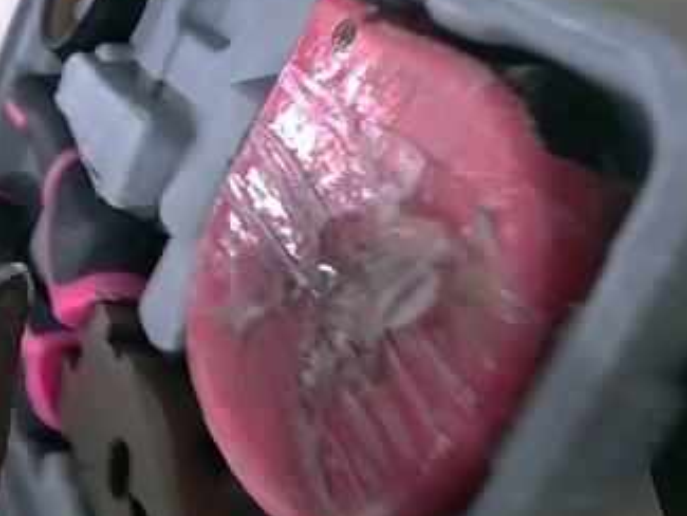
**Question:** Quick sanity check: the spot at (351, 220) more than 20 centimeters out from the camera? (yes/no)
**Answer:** no

